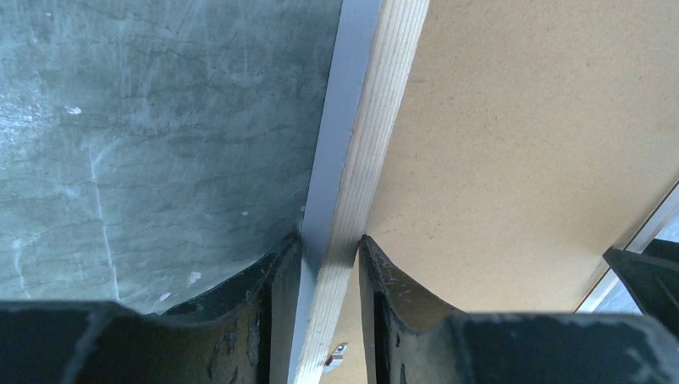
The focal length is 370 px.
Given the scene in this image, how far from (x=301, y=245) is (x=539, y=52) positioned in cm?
13.2

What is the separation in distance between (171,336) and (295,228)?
0.345 ft

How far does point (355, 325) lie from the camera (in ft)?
0.685

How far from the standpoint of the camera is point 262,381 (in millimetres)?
79

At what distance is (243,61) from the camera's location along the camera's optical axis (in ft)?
0.340

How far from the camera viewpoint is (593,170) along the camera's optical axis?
232 mm

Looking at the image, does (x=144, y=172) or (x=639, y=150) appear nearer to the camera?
(x=144, y=172)

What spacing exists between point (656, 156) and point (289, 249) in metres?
0.288

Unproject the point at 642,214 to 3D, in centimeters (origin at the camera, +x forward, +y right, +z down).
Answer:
(30.8, 26.2, 1.9)

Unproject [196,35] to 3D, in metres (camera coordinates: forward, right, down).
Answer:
(0.095, -0.037, -0.040)

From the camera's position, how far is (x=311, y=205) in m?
0.141

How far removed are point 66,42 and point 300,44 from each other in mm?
57

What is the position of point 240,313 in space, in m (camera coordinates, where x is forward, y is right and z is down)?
(0.071, -0.020, 0.024)

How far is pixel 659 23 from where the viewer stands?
0.183 m

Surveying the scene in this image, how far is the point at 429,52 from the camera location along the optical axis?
0.131m

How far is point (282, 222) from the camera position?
143 millimetres

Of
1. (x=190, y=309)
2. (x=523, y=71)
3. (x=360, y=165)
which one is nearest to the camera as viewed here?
(x=190, y=309)

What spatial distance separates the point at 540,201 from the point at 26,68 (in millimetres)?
243

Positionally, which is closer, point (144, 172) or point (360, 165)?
point (144, 172)

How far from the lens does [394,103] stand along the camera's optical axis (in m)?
0.126

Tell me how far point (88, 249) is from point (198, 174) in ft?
0.135

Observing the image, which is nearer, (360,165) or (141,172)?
(141,172)

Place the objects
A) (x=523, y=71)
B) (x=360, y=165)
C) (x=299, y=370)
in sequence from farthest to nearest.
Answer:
(x=299, y=370), (x=523, y=71), (x=360, y=165)
